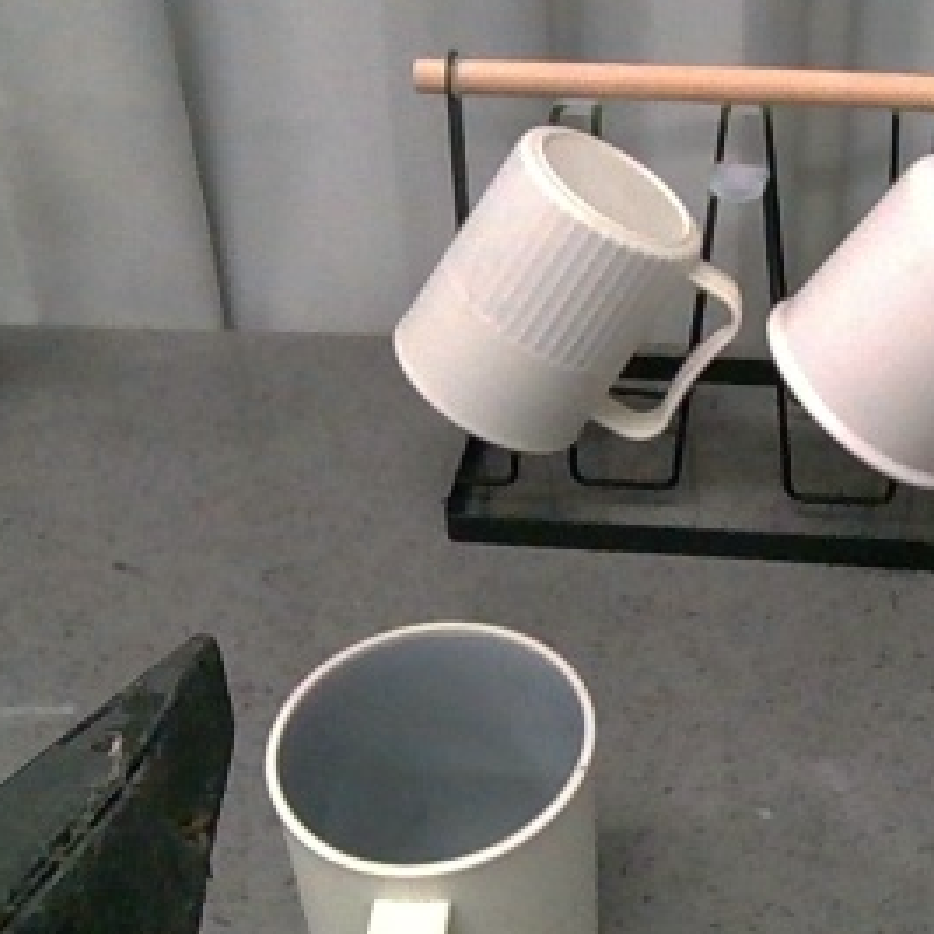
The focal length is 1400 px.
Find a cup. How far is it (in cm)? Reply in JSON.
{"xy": [432, 746], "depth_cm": 39.4}
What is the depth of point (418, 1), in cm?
61.2
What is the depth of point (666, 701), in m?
0.487
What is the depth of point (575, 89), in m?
0.532
